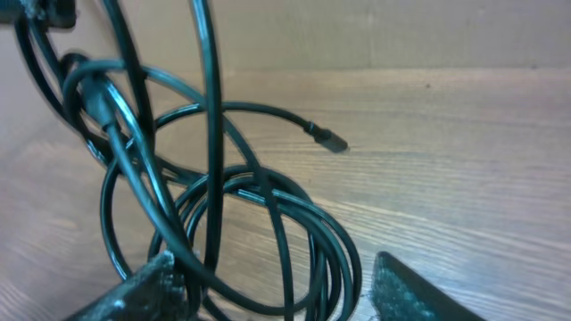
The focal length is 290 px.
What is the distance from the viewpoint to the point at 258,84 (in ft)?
2.416

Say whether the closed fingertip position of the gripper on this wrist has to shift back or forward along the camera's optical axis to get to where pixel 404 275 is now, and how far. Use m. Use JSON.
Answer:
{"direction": "back", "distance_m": 0.020}

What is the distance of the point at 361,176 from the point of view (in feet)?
1.478

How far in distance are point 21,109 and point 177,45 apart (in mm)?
472

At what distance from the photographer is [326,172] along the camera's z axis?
47.4cm

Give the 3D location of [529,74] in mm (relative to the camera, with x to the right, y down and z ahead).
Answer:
(446, -153, 520)

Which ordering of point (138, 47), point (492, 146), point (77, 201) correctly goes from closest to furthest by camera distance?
point (492, 146) → point (77, 201) → point (138, 47)

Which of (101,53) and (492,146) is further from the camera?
(101,53)

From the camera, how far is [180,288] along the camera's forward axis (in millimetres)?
86

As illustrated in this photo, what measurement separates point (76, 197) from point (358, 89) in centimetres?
63.0

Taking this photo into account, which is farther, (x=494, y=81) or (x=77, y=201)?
(x=77, y=201)

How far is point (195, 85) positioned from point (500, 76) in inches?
28.12

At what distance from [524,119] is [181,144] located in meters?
0.629

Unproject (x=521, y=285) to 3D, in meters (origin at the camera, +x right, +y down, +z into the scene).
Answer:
(0.249, 0.133, 0.301)

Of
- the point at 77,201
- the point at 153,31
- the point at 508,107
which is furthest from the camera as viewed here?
the point at 153,31

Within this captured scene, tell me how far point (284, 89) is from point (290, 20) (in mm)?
153

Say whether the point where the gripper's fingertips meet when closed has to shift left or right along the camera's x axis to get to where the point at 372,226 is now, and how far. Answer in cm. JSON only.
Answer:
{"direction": "right", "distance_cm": 12.0}

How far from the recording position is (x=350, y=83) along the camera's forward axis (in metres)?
0.639

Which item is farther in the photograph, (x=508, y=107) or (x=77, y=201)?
(x=77, y=201)

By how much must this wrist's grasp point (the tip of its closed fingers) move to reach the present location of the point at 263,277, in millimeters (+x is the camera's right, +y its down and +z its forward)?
(-26, 120, 281)

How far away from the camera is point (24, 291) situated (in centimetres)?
45.6

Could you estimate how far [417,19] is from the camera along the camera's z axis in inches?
21.65

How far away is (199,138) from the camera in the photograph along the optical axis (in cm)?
63.0

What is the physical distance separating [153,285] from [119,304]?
0.033 feet

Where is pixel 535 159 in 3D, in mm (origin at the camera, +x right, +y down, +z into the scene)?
(350, 0, 398)

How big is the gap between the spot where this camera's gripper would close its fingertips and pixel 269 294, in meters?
0.296

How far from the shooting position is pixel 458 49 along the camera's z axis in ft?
1.834
